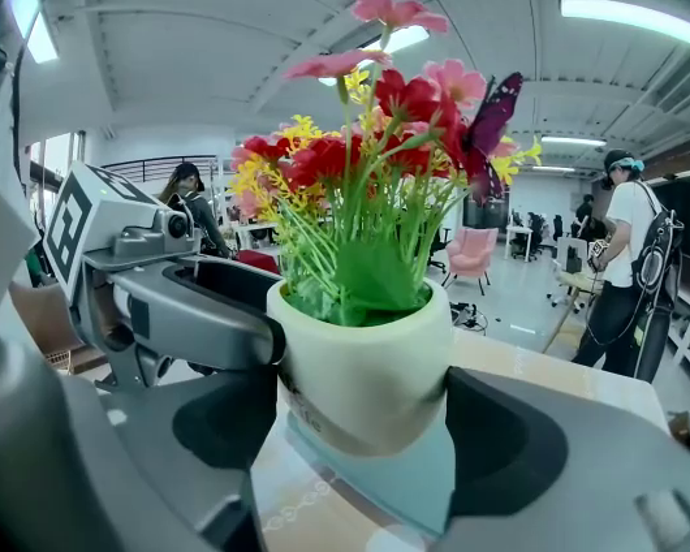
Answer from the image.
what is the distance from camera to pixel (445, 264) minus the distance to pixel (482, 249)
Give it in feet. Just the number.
3.2
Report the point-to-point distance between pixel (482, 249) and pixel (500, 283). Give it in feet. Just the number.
2.2
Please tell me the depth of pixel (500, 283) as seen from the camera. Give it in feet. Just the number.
8.4
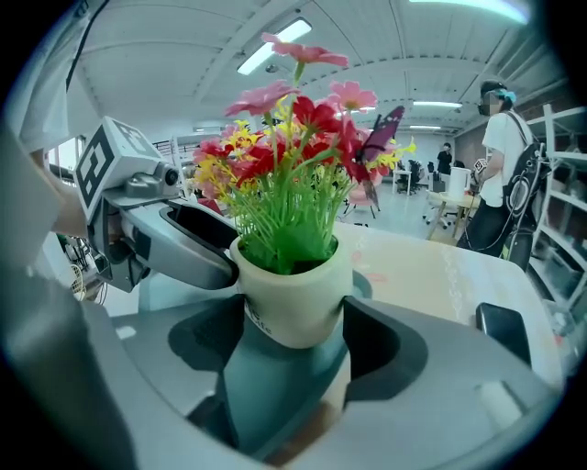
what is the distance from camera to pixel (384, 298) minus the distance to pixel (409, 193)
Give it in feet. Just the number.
-11.6
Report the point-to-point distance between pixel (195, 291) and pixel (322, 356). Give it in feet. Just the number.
0.6
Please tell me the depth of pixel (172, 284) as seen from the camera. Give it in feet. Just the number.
0.6
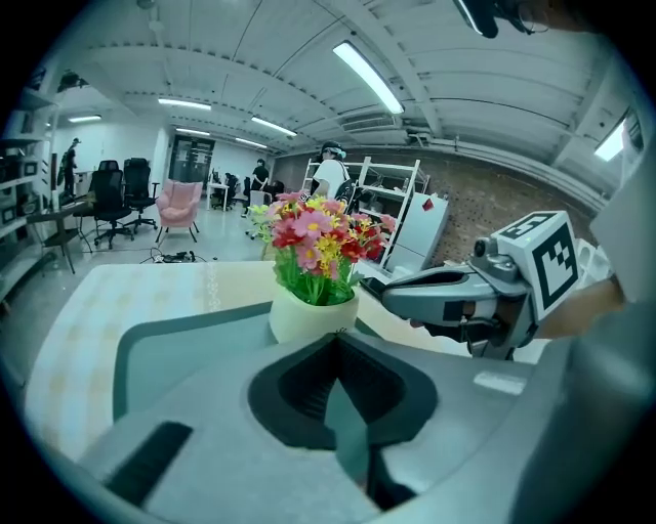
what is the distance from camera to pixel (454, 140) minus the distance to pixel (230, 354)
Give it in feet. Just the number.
5.0
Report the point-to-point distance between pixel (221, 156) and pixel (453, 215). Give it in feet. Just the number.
22.2
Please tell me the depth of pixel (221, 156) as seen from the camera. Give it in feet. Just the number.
13.2
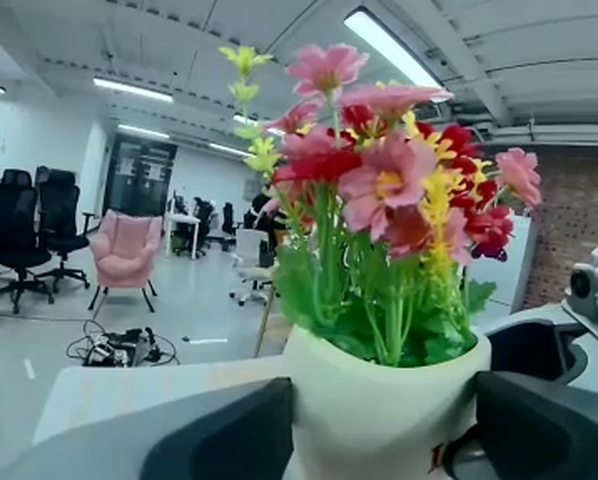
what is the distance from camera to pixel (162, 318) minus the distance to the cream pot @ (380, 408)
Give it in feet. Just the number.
7.4
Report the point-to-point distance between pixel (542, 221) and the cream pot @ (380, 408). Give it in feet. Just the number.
10.3
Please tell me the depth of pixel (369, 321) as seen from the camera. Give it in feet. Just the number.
0.3
